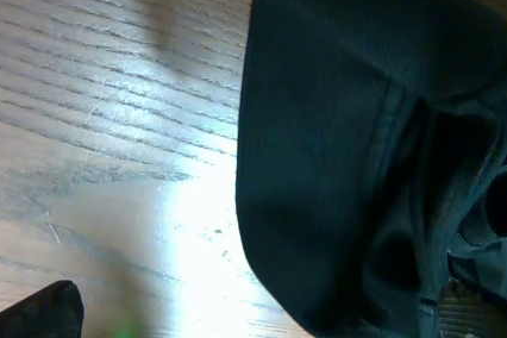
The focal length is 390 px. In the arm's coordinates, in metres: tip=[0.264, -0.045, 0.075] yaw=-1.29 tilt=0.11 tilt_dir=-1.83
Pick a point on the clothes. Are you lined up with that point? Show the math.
Clothes: pixel (377, 162)
Spot straight below the gripper: (240, 141)
Gap right in the image ≈ 0.061 m
Gap up in the image ≈ -0.008 m
Image right, in the arm's axes = (cos(yaw), sin(yaw)) = (cos(-1.29), sin(-1.29)) = (0.277, -0.961)
Image up, in the arm's axes = (-sin(yaw), cos(yaw)) = (0.961, 0.277)
Move = gap right * image right + gap up * image up = 0.061 * (0.277, -0.961) + (-0.008) * (0.961, 0.277) = (0.009, -0.061) m
New position = tip + move = (0.264, -0.045) + (0.009, -0.061) = (0.273, -0.106) m
Length of the move = sqrt(0.009^2 + (-0.061)^2) = 0.062 m
Lined up (within 0.02 m)? 0.062 >= 0.02, so no
